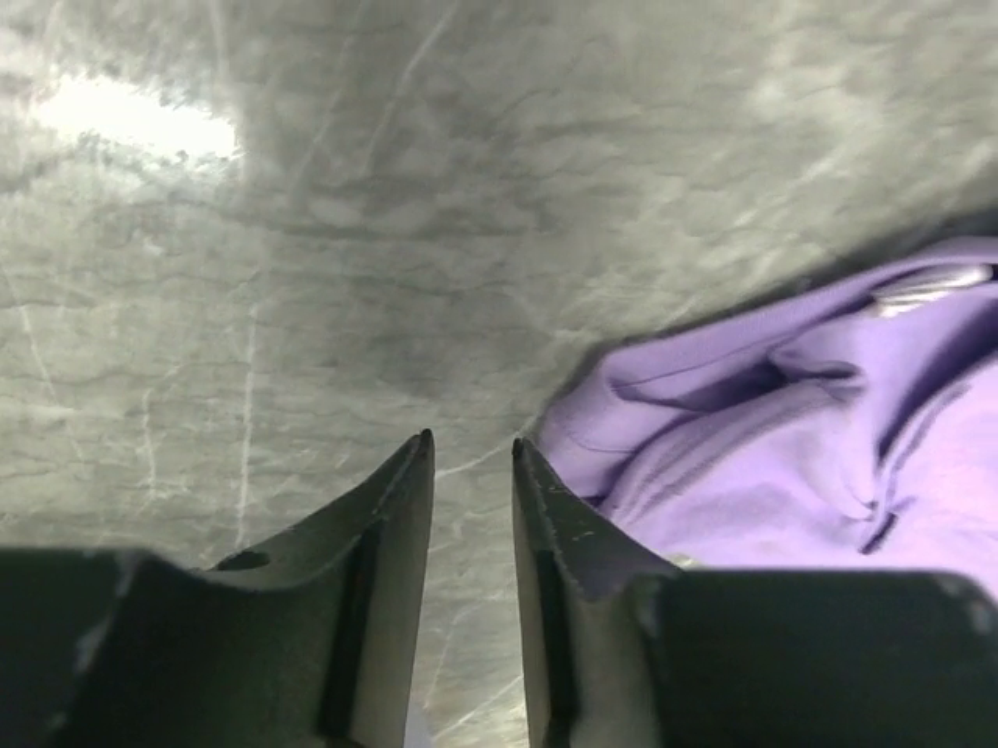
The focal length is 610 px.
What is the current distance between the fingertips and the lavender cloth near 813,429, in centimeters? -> 9.9 centimetres
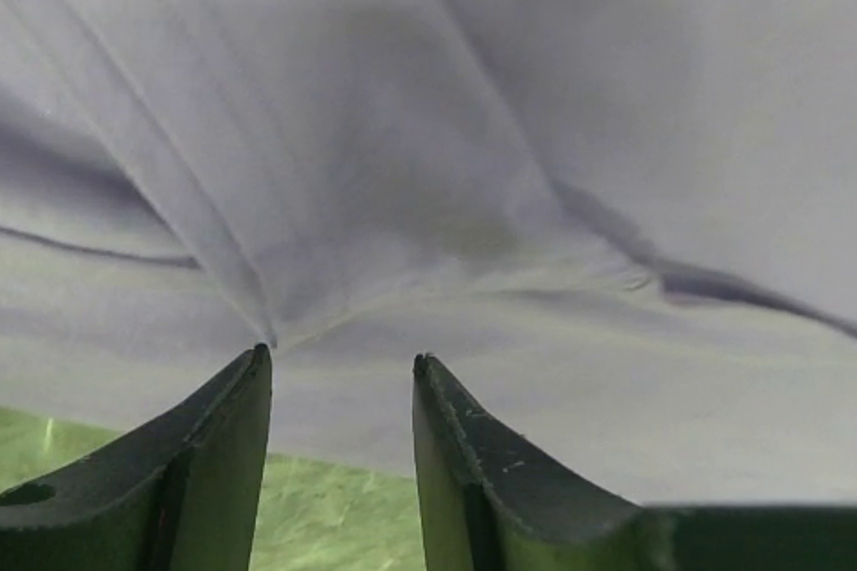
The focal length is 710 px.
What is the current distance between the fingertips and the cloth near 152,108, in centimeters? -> 6.9 centimetres
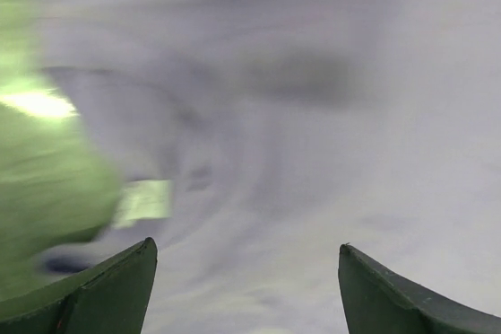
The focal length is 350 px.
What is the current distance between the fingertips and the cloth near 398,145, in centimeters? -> 16.6 centimetres
